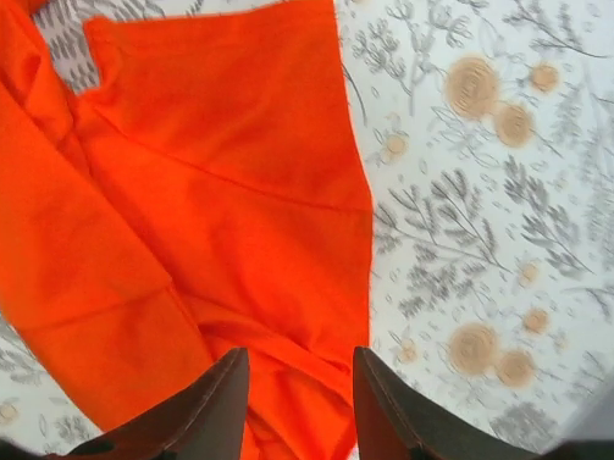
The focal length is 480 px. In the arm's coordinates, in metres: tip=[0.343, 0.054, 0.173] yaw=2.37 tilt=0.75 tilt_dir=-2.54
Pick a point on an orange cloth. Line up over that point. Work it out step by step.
Orange cloth: at (155, 221)
Going straight down, the gripper lands at: (257, 294)
Offset right in the picture ≈ -0.058 m
Offset up in the picture ≈ 0.044 m
Picture right, in the arm's axes = (cos(yaw), sin(yaw)) = (cos(2.37), sin(2.37)) = (-0.717, 0.697)
Picture up, in the arm's axes = (-sin(yaw), cos(yaw)) = (-0.697, -0.717)
Move = offset right × picture right + offset up × picture up = -0.058 × (-0.717, 0.697) + 0.044 × (-0.697, -0.717) = (0.011, -0.072) m
New position = tip + move = (0.343, 0.054) + (0.011, -0.072) = (0.354, -0.018) m
Length of the move = √(0.011² + (-0.072)²) = 0.073 m
Already lined up (within 0.02 m)? 0.073 ≥ 0.02, so no
